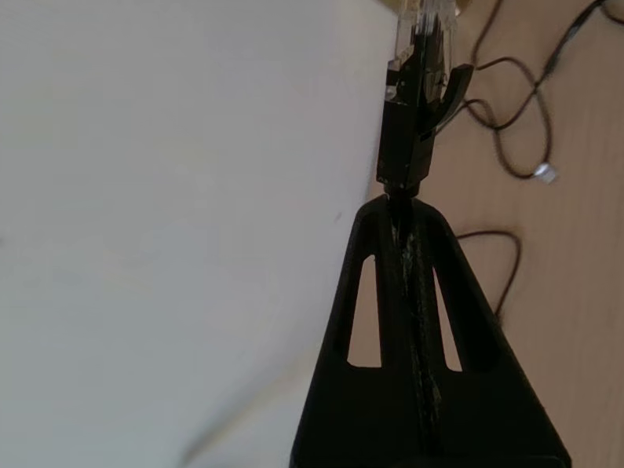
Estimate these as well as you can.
**How far into the scene is the surface at (x=441, y=189), counting from the camera?**
~51.4 cm

**How far into the scene is the surface at (x=251, y=200), counting from the camera?**
~51.3 cm

**How far into the scene is the surface at (x=447, y=137), counting from the camera?**
~52.3 cm

**How far into the scene is the surface at (x=514, y=160), counting from the camera?**
~45.5 cm

**How far into the scene is the surface at (x=512, y=125), counting from the camera?**
~46.4 cm

**How far into the scene is the surface at (x=573, y=8), counting from the camera?**
~44.1 cm

